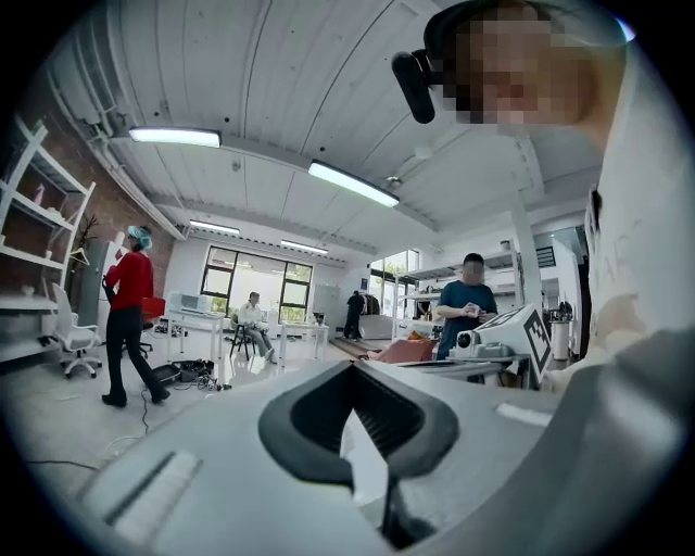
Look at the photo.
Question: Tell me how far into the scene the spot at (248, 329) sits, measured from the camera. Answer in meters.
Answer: 2.56m.

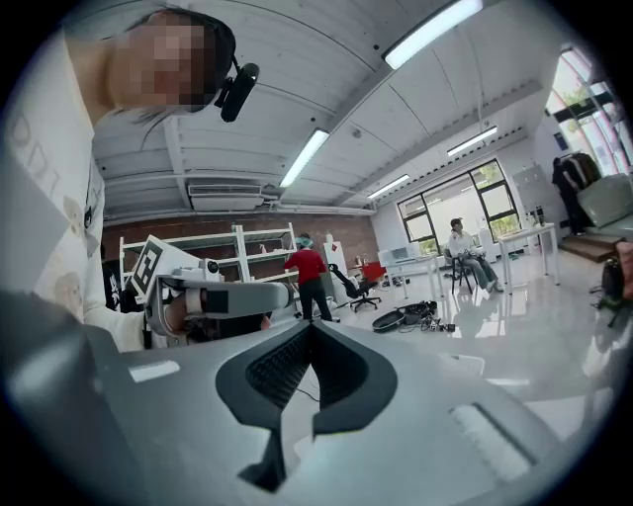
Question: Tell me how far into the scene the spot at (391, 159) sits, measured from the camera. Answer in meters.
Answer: 2.79m.

